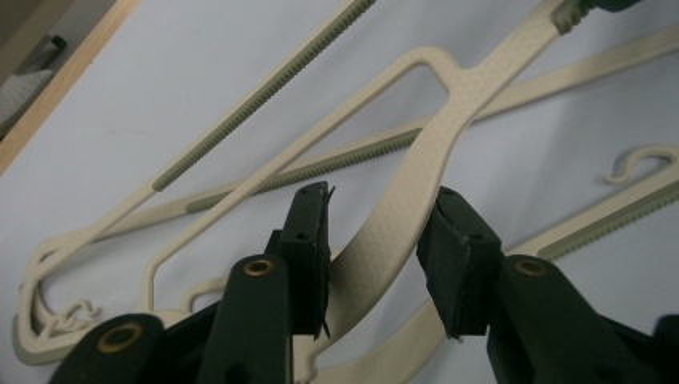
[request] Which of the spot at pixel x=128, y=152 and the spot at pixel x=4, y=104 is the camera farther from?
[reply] spot at pixel x=4, y=104
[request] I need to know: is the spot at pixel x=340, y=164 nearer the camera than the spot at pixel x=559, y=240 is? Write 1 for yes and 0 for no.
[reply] 0
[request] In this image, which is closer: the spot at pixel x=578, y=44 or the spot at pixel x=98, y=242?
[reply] spot at pixel x=578, y=44
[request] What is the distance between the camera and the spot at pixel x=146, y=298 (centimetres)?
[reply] 19.9
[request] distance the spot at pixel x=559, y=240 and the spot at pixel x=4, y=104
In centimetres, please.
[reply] 192.2
